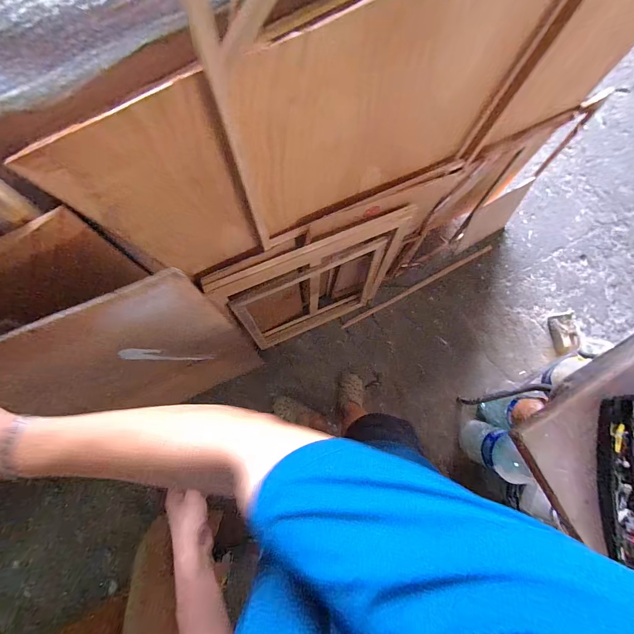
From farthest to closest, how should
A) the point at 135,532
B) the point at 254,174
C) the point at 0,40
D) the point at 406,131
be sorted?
the point at 135,532 > the point at 406,131 > the point at 254,174 > the point at 0,40

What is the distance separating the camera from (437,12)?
0.428m

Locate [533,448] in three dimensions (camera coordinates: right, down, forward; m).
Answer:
(0.457, 0.277, 0.667)

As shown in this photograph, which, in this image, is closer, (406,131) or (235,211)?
(235,211)

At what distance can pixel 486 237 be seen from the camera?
1457 millimetres

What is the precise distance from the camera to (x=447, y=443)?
1409 millimetres

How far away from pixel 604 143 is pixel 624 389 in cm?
155.7

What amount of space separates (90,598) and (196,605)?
1203mm

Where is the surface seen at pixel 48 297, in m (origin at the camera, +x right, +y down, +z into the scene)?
(-0.408, -0.029, 0.480)

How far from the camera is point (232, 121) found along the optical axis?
1.320ft

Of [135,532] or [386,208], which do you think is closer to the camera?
[386,208]

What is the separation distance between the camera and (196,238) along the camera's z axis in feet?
2.110

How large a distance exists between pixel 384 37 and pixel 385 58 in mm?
31

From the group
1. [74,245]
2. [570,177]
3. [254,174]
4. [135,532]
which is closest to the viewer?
[74,245]

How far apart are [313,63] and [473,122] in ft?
1.667

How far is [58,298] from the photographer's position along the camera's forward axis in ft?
1.634

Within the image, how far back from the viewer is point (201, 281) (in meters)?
0.765

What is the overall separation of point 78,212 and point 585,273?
1925 mm

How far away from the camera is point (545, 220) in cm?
151.1

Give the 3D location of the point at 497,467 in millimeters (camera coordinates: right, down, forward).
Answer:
(656, 549, 1151)

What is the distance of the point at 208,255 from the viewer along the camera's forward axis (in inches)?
27.96

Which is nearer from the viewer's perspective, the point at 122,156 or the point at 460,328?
the point at 122,156

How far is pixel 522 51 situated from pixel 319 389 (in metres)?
1.187
